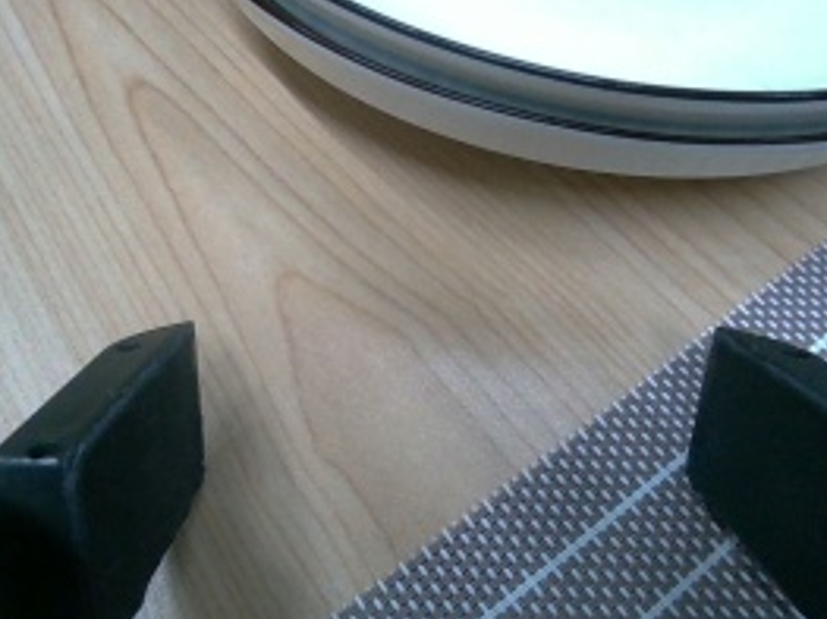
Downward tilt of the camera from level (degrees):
59
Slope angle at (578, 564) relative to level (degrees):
1
